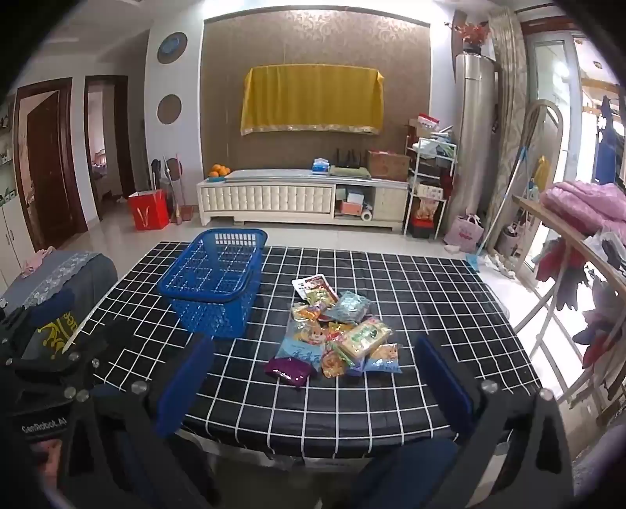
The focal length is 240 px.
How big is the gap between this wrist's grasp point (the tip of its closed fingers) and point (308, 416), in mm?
281

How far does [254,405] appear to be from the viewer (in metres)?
0.337

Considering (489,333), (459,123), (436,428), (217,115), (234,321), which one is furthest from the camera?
(217,115)

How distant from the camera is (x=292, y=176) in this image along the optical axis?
68.98 inches

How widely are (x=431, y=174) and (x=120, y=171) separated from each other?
13.937 ft

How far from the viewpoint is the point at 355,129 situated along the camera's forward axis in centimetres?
174.0

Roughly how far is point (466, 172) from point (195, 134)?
243.3 centimetres

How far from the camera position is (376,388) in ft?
1.214

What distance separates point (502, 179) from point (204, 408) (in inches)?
90.19

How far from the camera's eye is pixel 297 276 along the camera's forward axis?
64.9cm

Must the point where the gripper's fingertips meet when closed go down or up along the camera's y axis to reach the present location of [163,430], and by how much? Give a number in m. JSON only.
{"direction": "down", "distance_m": 0.024}

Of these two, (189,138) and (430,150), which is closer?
(430,150)

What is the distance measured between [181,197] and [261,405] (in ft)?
7.895

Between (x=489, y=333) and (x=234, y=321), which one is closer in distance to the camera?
(x=234, y=321)

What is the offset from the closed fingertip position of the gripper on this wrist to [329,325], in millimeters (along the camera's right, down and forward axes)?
(30, 85, 353)

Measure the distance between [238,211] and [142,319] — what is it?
1.569 m

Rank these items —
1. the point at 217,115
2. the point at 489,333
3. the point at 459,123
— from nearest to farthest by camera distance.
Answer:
the point at 489,333 < the point at 459,123 < the point at 217,115

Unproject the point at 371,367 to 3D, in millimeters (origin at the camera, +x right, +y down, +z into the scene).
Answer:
(100, 179, 390)

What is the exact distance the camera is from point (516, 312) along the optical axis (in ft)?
3.660

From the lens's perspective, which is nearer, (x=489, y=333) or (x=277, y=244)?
(x=489, y=333)

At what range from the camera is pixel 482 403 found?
0.201 feet

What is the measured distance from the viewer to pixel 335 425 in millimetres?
311

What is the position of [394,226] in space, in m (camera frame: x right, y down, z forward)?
(0.678, -0.334, 1.931)

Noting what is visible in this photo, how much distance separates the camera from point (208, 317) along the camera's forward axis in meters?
0.413

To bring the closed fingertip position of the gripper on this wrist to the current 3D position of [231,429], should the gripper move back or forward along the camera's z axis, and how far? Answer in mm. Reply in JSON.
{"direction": "forward", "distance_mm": 162}

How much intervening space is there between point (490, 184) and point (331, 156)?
1.462 meters

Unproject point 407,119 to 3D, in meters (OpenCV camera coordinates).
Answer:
(0.818, -1.294, 1.714)
